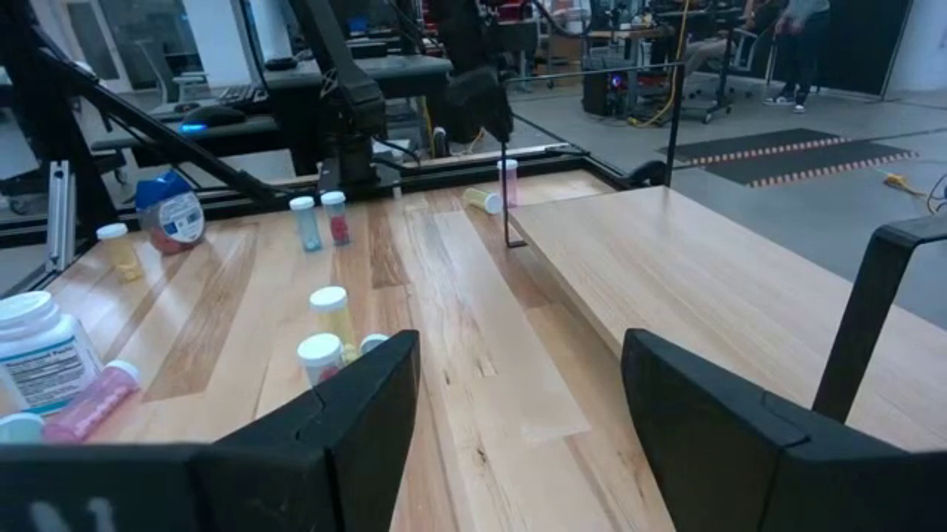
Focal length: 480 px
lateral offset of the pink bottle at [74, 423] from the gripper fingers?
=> Left 291 mm
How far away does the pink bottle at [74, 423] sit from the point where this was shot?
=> 326 mm
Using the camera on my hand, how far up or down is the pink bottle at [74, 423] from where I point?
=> Down 159 mm
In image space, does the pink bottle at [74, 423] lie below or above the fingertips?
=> Below
